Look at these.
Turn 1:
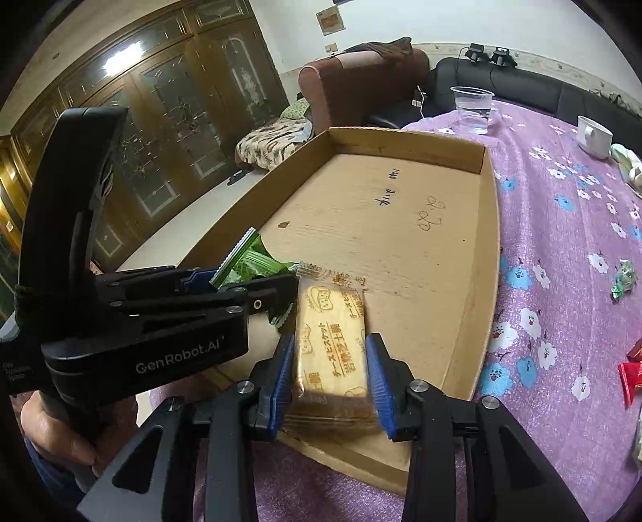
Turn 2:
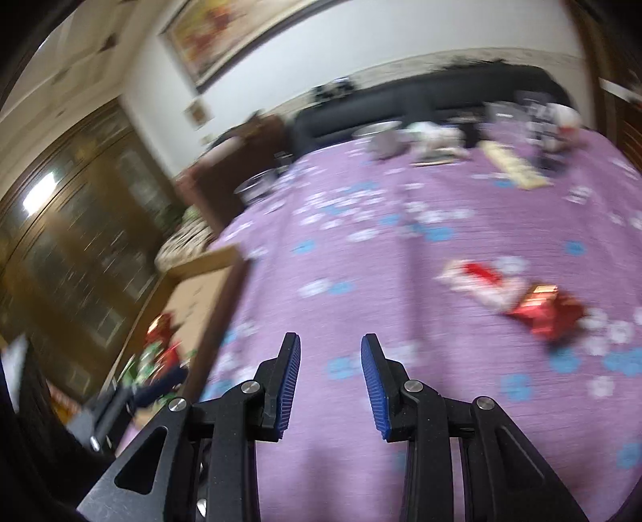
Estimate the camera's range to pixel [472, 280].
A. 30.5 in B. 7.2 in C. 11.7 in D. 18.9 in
B

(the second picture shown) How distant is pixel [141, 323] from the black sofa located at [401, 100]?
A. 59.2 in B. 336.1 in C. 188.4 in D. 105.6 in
A

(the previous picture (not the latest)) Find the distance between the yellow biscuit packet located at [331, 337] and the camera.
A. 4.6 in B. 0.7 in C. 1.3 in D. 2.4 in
A

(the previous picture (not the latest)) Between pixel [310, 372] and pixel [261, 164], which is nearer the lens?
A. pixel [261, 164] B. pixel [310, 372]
B

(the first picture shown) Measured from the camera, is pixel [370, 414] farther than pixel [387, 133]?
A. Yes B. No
B

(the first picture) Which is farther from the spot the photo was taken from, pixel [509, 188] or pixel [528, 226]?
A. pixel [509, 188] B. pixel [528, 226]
A

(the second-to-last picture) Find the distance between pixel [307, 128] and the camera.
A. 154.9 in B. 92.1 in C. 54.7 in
C

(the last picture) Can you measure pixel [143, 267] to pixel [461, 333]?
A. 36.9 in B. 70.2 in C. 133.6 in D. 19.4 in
C

